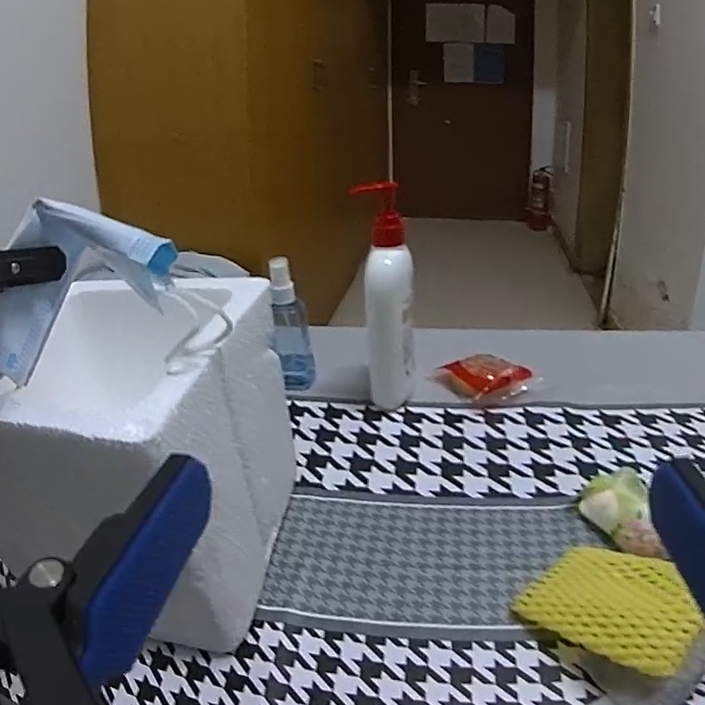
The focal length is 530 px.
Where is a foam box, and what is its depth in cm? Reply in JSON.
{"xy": [100, 463], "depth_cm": 18.0}
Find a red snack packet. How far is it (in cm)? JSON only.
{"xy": [485, 377], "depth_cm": 48.7}
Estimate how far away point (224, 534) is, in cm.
23.7
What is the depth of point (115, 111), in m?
1.374
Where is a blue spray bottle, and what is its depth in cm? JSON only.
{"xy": [290, 333], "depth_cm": 49.8}
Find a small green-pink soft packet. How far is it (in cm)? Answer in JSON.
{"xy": [619, 511], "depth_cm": 31.8}
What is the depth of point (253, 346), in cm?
30.1
